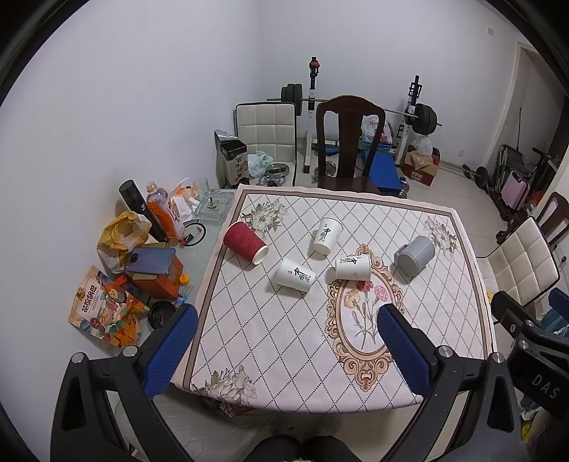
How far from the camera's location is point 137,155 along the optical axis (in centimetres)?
54.1

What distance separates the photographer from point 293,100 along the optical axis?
5.357ft

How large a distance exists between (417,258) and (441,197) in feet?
6.419

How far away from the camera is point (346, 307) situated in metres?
0.521

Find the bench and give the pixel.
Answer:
(444, 320)

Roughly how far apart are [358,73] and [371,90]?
0.754 ft

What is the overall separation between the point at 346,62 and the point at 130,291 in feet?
7.743

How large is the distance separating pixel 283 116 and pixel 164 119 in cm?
82.9

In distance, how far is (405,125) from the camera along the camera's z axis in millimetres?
1769

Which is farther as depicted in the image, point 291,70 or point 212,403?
point 291,70

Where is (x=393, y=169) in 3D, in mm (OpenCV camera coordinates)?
(981, -640, 1729)

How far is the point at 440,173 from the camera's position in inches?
84.70

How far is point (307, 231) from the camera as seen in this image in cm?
67.4

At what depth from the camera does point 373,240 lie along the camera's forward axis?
0.644 metres

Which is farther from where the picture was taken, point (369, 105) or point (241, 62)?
point (241, 62)

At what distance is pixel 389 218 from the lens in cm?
69.9

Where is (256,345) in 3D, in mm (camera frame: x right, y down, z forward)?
(-67, 248, 469)

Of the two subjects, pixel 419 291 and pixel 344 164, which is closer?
pixel 419 291
